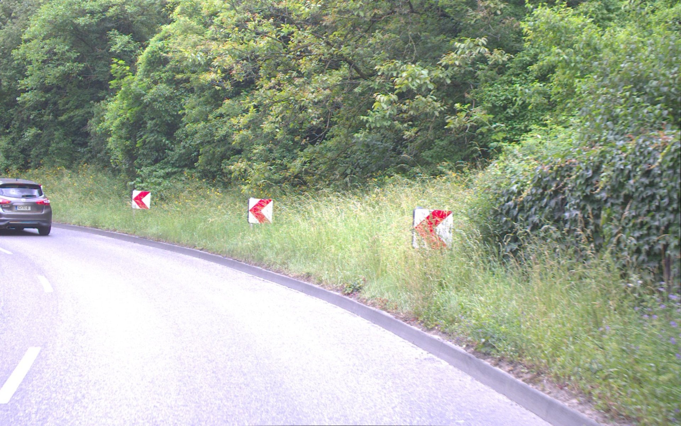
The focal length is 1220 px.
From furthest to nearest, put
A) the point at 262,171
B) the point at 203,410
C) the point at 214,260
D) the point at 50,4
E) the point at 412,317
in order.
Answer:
1. the point at 50,4
2. the point at 262,171
3. the point at 214,260
4. the point at 412,317
5. the point at 203,410

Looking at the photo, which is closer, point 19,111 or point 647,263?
point 647,263

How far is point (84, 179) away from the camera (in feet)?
144

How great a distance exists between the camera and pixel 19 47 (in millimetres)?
49896

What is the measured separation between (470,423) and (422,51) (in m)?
19.5

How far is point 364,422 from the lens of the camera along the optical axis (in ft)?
26.6

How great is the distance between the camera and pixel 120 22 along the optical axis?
46.6 m

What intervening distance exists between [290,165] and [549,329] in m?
22.9

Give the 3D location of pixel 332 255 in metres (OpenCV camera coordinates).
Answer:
(-0.09, 0.72, 18.62)

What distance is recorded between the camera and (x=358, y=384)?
969 centimetres

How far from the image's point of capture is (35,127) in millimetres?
52169

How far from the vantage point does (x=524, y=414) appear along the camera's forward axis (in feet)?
27.8

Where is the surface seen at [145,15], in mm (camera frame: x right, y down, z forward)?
(-7338, -7281, 46197)

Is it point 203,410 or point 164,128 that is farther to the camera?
point 164,128

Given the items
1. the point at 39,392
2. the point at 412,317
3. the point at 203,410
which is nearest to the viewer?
the point at 203,410

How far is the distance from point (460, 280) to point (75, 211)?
90.3 ft

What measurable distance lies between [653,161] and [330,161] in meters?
19.6

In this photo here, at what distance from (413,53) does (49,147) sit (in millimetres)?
28926

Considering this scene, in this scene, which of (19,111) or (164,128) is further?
(19,111)

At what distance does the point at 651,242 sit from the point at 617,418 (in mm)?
3123

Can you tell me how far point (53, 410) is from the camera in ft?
27.7

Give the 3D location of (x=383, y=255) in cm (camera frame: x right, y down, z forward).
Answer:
(59, 60, 1560)

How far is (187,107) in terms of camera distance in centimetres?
3879
